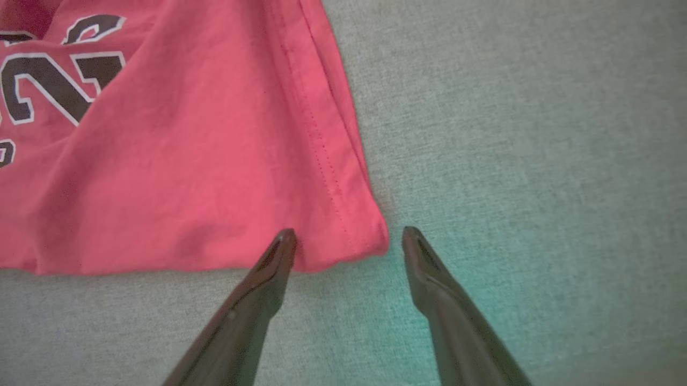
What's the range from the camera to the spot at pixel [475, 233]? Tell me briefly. Close to 111 millimeters.
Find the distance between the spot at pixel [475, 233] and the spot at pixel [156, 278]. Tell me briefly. Best guess: 153 millimeters.
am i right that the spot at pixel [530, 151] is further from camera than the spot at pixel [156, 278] No
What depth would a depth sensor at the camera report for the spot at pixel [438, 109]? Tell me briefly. The spot at pixel [438, 109] sits about 122 millimeters away.
